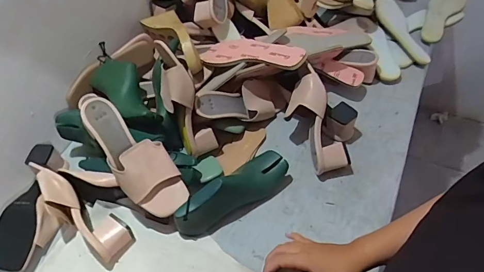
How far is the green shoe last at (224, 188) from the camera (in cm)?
66.8
